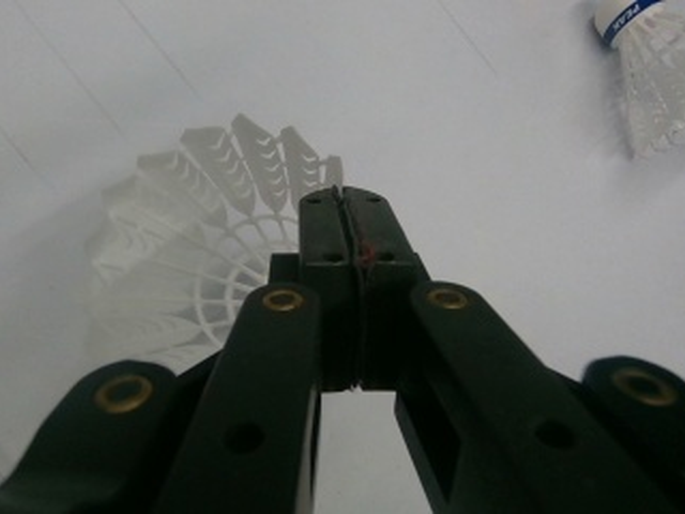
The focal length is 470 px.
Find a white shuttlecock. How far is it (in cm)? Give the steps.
Pixel: (202, 215)
Edges: (95, 356), (268, 133)
Size in the image = √((268 − 95)² + (356 − 133)²) = 282 px
Actual size ≈ 9.9 cm
Depth = focal length × actual size / size in the image = 470 × 9.9 / 282 = 16.5 cm
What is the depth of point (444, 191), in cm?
19.5
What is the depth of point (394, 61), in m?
0.199
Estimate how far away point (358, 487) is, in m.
0.165
